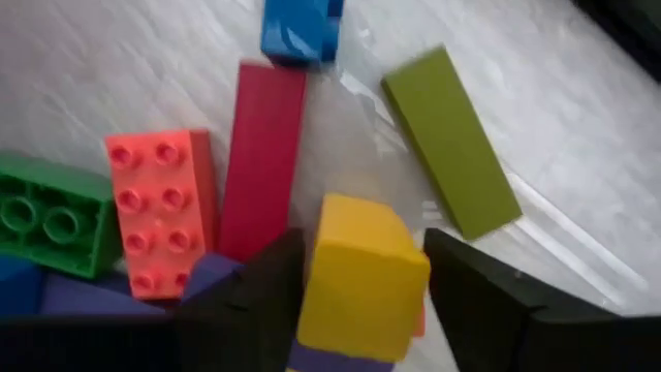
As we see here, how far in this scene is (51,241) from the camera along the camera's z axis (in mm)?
130

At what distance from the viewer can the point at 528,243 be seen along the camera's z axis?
144 mm

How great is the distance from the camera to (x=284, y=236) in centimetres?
9.6

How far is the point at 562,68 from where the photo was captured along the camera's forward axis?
0.13 metres

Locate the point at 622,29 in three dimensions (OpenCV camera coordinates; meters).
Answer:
(0.110, -0.058, 0.125)

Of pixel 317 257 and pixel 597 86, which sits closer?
pixel 317 257

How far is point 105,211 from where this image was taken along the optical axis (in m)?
0.12

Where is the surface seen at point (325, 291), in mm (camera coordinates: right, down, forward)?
(-1, 26, 83)

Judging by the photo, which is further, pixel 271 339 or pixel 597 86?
pixel 597 86

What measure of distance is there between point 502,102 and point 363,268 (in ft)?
0.32

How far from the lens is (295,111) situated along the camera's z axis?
0.12 metres

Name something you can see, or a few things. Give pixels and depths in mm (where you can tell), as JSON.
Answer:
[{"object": "olive block", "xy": [449, 140], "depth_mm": 124}, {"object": "yellow block", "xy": [362, 275], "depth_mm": 82}, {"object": "purple block", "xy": [331, 359]}]

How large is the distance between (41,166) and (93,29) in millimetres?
59

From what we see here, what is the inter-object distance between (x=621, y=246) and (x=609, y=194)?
0.079ft

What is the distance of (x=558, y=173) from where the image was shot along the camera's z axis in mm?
138

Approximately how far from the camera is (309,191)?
14.2 centimetres

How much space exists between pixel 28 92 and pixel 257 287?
0.475ft

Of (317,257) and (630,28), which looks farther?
(630,28)
